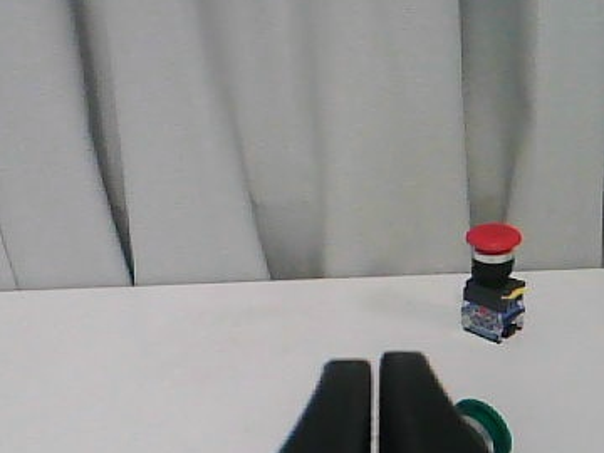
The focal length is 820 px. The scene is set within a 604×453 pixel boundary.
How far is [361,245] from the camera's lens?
2.231 ft

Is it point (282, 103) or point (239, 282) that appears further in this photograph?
point (239, 282)

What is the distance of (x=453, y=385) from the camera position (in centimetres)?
52.6

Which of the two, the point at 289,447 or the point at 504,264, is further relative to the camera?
the point at 504,264

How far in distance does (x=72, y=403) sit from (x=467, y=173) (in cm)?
33.3

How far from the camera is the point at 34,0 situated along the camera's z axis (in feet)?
2.045

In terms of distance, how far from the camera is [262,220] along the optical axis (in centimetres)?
69.8

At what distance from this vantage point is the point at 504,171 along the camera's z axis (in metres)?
0.645

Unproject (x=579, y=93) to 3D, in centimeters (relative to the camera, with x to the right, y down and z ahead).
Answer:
(20.7, -10.0, 59.5)

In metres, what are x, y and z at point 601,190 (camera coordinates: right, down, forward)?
(0.239, -0.029, 0.638)

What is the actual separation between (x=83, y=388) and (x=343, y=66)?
290mm

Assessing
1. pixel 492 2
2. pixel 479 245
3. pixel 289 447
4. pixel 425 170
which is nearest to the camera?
pixel 289 447

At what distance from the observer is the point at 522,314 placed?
1.889ft

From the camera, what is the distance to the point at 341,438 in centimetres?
9.5

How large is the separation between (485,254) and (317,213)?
177 mm

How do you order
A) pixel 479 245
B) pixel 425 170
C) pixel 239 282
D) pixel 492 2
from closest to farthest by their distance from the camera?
pixel 479 245, pixel 492 2, pixel 425 170, pixel 239 282

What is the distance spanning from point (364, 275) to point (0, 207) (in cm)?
29.9

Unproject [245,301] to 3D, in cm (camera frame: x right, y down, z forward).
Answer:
(-4.4, 6.0, 66.8)

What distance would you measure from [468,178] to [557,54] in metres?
0.126

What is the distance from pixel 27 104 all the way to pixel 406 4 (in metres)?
0.299

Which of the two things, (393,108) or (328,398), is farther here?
(393,108)

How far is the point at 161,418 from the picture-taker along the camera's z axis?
1.735ft

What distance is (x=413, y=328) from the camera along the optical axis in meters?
0.597
